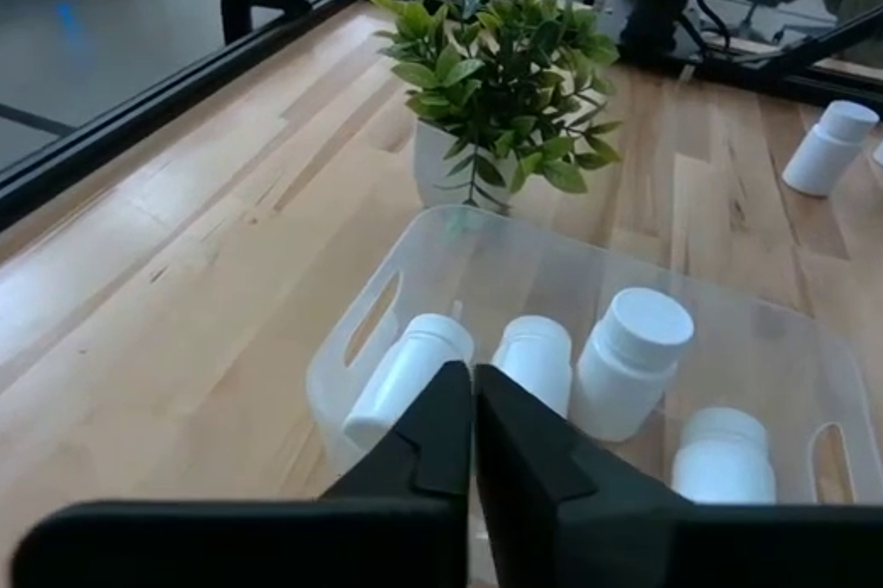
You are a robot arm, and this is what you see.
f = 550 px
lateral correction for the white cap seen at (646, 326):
right
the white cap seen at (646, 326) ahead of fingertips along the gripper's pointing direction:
12.4 centimetres
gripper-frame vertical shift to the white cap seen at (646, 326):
3.8 centimetres down
